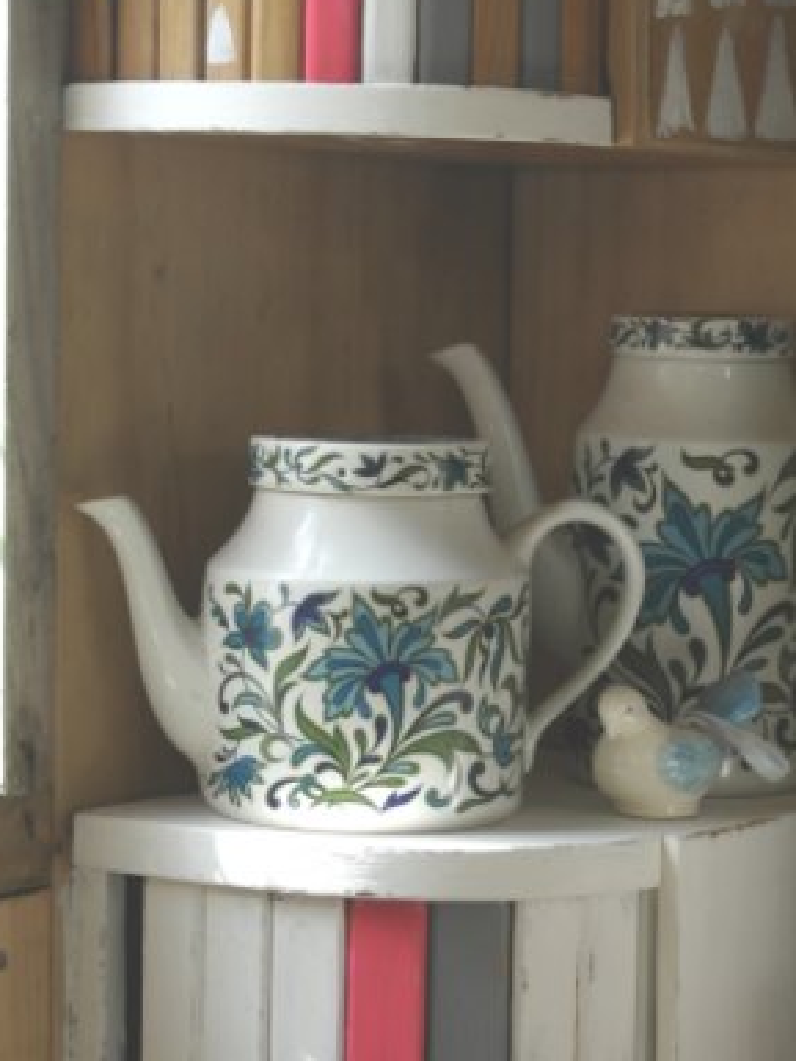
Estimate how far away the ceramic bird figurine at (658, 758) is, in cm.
206.2
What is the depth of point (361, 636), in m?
1.987
